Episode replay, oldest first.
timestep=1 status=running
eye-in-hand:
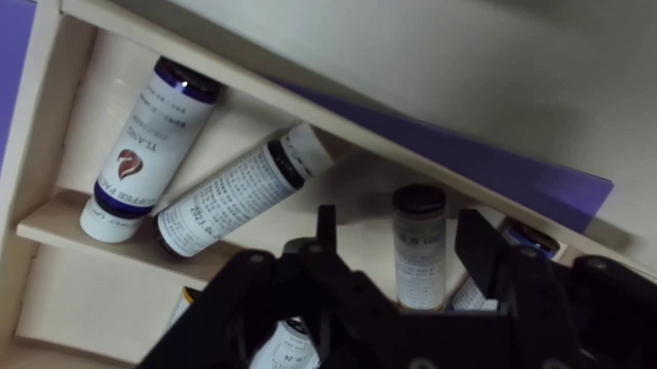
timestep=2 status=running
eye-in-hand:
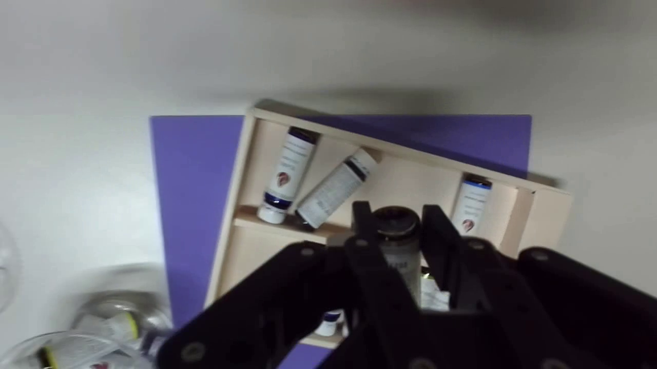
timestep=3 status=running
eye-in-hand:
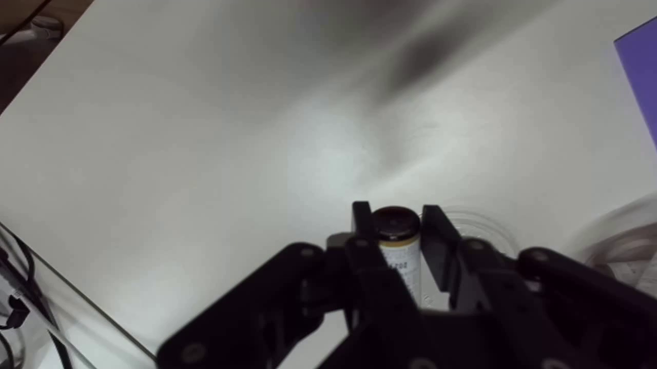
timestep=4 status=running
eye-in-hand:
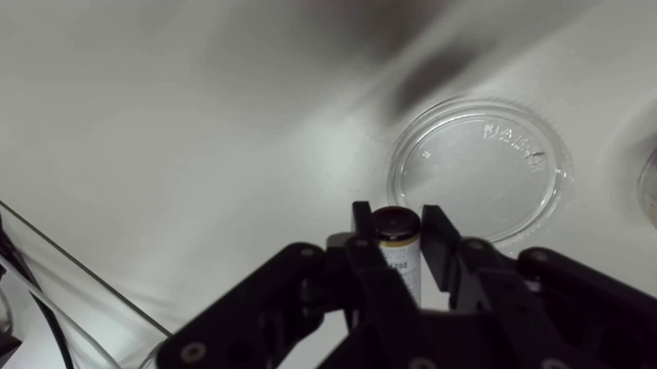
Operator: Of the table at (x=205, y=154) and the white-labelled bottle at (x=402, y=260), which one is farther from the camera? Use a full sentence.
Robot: When the white-labelled bottle at (x=402, y=260) and the table at (x=205, y=154) are compared by camera distance, the farther is the table.
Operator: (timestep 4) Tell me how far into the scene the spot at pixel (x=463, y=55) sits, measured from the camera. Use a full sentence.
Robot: Measured from the camera, the spot at pixel (x=463, y=55) is 23.2 centimeters away.
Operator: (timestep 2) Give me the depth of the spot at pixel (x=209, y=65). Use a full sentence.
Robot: Along the camera's viewing axis, the spot at pixel (x=209, y=65) is 29.7 centimeters out.
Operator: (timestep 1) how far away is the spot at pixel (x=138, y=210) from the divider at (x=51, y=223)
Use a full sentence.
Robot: A string stretched from the divider at (x=51, y=223) to the spot at pixel (x=138, y=210) would measure 3.6 centimeters.
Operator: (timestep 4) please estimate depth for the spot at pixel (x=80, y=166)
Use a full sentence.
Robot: Seen from the camera, the spot at pixel (x=80, y=166) lies at a depth of 32.1 centimeters.
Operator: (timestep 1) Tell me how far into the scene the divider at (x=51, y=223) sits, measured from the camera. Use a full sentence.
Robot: The z-distance from the camera to the divider at (x=51, y=223) is 15.2 centimeters.
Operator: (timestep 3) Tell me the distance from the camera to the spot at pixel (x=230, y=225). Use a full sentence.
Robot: The spot at pixel (x=230, y=225) lies at roughly 34.9 centimeters from the camera.
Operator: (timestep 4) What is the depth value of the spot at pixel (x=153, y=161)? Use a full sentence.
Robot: The spot at pixel (x=153, y=161) is at a depth of 30.7 centimeters.
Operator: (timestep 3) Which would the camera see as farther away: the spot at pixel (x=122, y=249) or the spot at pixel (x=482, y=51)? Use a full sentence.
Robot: Of the spot at pixel (x=122, y=249) and the spot at pixel (x=482, y=51), the one with the larger depth is the spot at pixel (x=122, y=249).
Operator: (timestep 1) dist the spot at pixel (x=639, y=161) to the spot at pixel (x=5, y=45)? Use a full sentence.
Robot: Between the spot at pixel (x=639, y=161) and the spot at pixel (x=5, y=45), the distance is 28.9 centimeters.
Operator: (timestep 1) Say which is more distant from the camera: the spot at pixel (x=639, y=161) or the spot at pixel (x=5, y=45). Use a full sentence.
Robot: Between the spot at pixel (x=639, y=161) and the spot at pixel (x=5, y=45), the one lying at greater depth is the spot at pixel (x=639, y=161).
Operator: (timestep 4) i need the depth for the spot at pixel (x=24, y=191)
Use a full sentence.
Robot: The distance from the camera to the spot at pixel (x=24, y=191) comes out to 34.5 centimeters.
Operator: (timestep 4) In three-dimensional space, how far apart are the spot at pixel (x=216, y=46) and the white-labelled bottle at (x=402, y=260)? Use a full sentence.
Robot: The estimated distance from the white-labelled bottle at (x=402, y=260) to the spot at pixel (x=216, y=46) is 19.0 centimeters.
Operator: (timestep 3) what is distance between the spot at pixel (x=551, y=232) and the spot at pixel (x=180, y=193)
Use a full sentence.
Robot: The spot at pixel (x=551, y=232) and the spot at pixel (x=180, y=193) are 31.9 centimeters apart.
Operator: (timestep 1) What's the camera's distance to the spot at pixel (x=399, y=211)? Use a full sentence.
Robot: The spot at pixel (x=399, y=211) has a depth from the camera of 17.4 centimeters.
